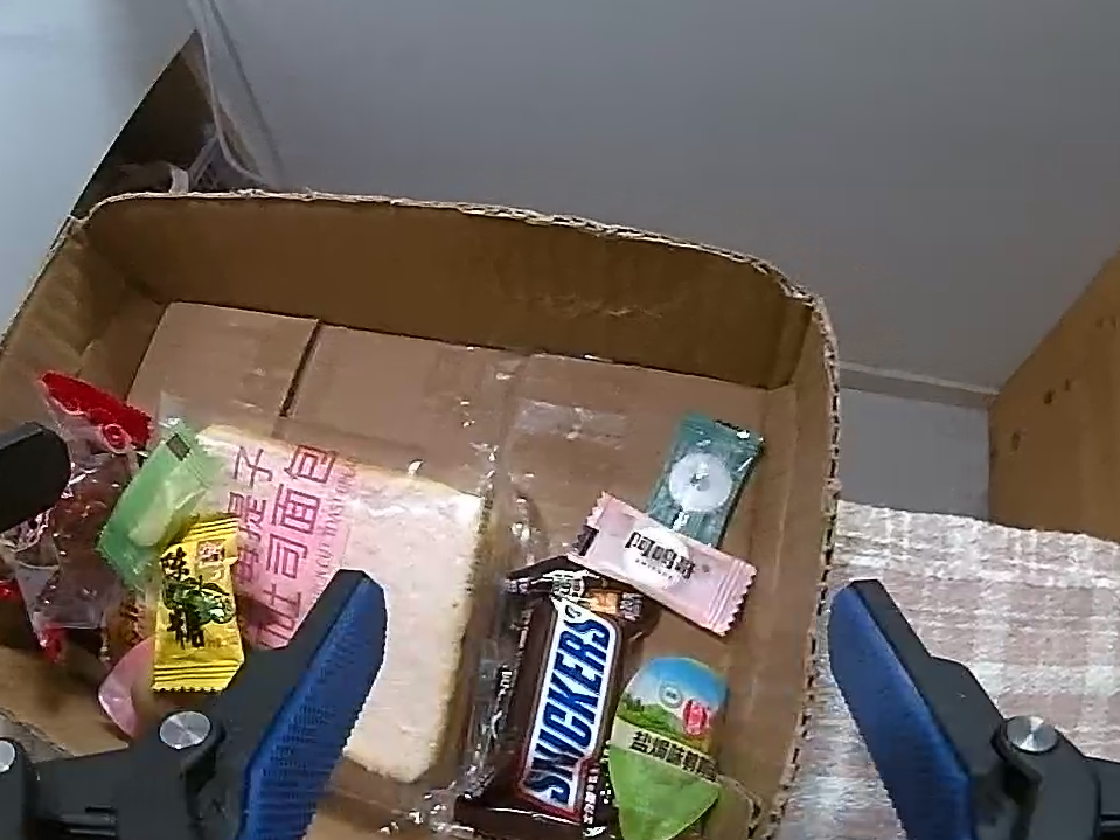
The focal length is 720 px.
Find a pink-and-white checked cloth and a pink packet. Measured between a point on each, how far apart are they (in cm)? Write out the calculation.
Pink-and-white checked cloth: at (1065, 629), depth: about 19.3 cm
Pink packet: at (674, 564), depth: about 19.7 cm
Gap in the image plane: about 13.6 cm
Depth gap = 19.7 - 19.3 = 0.4 cm
Total distance = sqrt(gap in the image plane^2 + depth gap^2) = sqrt(13.6^2 + 0.4^2) = 13.6 cm
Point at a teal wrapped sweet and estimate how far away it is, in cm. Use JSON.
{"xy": [703, 477], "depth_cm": 21.1}
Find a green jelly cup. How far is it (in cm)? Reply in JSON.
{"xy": [668, 745], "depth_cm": 16.3}
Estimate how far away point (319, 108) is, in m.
0.673
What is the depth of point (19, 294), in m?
0.437
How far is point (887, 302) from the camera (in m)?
0.799
